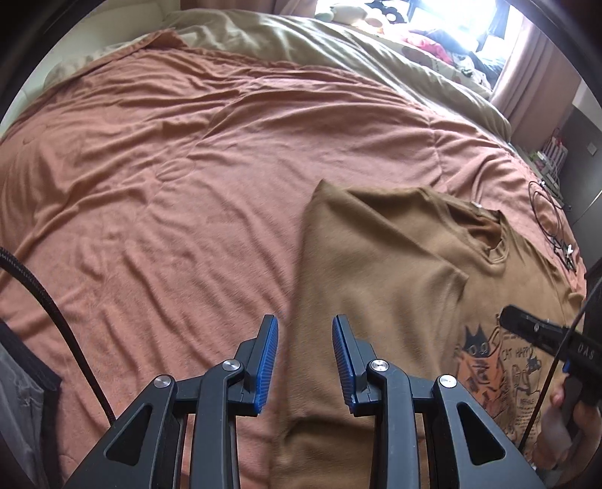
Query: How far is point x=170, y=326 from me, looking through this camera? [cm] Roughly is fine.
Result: Looks like 15 centimetres.
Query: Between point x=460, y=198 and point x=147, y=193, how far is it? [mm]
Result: Just about 449 millimetres.
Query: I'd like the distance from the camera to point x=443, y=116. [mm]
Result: The depth is 417 millimetres.
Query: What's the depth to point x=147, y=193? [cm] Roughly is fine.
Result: It's about 22 centimetres away.
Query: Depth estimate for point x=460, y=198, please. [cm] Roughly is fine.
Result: About 31 centimetres.
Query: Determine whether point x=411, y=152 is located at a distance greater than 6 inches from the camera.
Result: Yep
